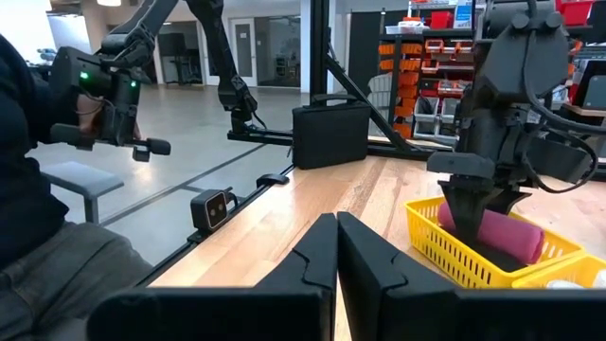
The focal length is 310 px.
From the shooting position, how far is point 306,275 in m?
0.06

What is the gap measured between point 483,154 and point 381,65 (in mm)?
2462

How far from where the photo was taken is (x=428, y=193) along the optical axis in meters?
0.57

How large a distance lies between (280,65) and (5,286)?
474.4 cm

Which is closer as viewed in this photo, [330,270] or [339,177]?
[330,270]

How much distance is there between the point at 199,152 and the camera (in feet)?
10.12

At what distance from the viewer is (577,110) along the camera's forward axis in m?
1.83

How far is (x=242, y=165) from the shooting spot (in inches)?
109.23

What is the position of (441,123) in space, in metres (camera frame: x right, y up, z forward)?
(1.042, 0.363, 2.316)

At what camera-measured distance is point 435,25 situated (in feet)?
7.06

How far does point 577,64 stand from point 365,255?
2.49m

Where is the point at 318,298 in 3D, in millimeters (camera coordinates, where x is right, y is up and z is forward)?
(2, -14, 34)

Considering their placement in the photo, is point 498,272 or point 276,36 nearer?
point 498,272

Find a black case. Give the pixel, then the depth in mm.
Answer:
(331,134), 689 mm

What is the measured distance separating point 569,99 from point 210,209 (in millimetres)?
2379

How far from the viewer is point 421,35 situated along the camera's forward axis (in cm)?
223.1

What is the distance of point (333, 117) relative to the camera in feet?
2.23

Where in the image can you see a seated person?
(28, 190)

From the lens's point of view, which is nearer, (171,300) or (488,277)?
(171,300)
